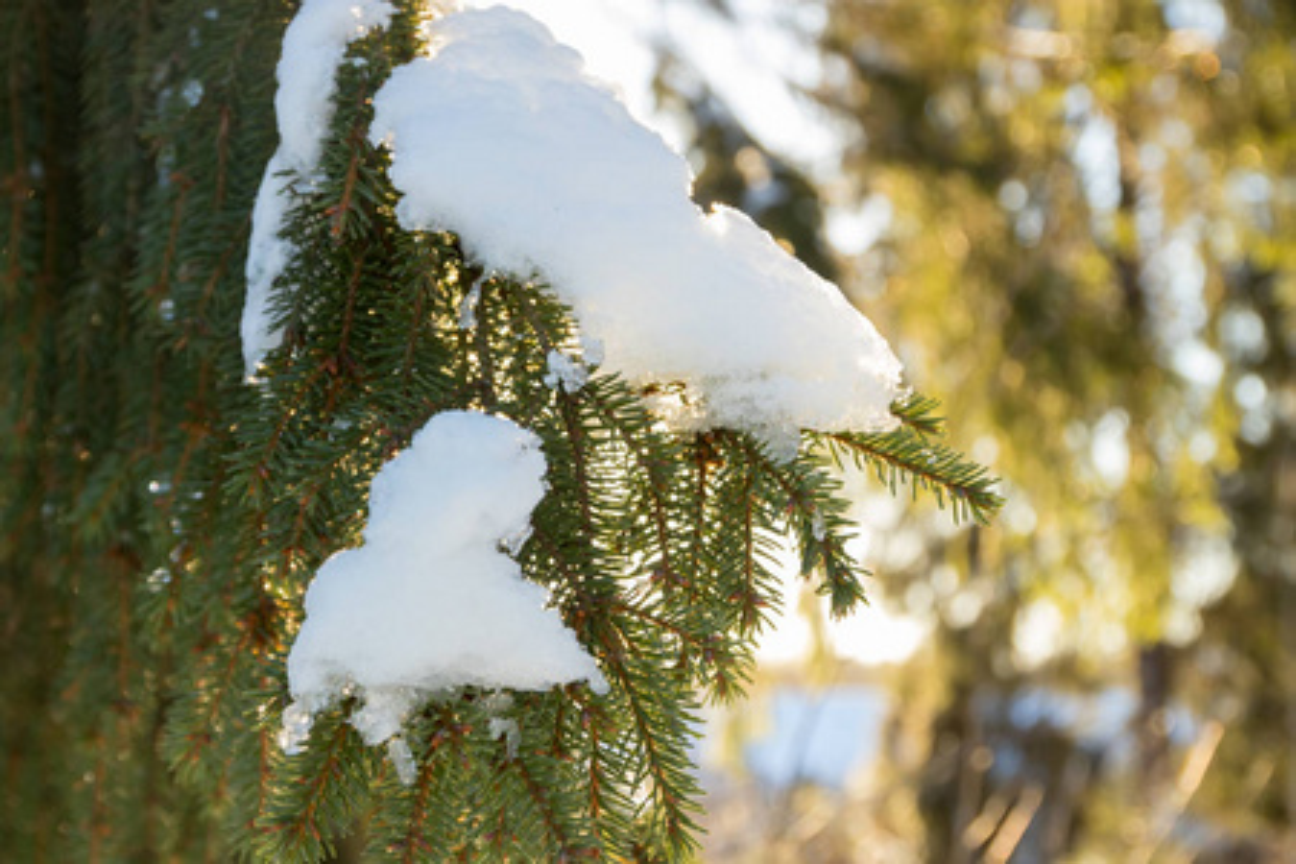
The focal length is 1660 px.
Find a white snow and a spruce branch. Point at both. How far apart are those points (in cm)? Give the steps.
White snow: pixel (620, 237), depth ≈ 70.4 cm
Spruce branch: pixel (917, 462), depth ≈ 72.9 cm
Difference in the image plane ≈ 16.1 cm
Depth difference = 72.9 - 70.4 = 2.5 cm
Distance = √(difference in the image plane² + depth difference²) = √(16.1² + 2.5²) = 16.3 cm
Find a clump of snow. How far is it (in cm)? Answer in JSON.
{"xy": [433, 586], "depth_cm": 62.4}
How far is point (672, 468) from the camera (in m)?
0.702
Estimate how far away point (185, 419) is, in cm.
84.5
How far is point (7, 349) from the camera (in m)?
0.881
